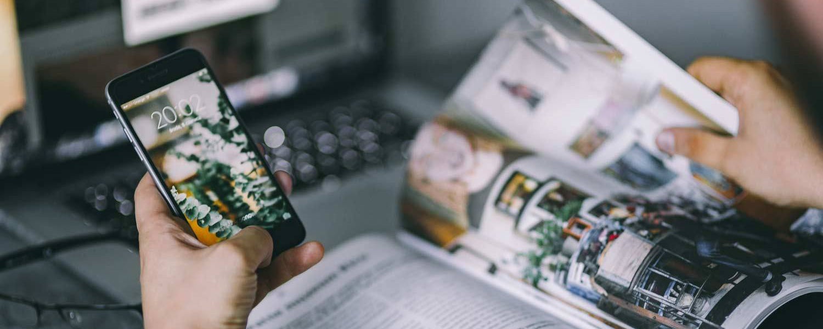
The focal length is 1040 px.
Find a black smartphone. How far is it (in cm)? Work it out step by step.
Location: (201, 151)
Opposite edges: (136, 70), (280, 251)
Size in pixels = √((280 - 136)² + (251 - 70)²) = 231 px
Physical size ≈ 13.2 cm
Distance = focal length · physical size / size in pixels = 1040 · 13.2 / 231 = 59.4 cm
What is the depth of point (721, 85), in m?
0.628
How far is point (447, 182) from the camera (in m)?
0.669
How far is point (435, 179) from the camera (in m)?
0.674
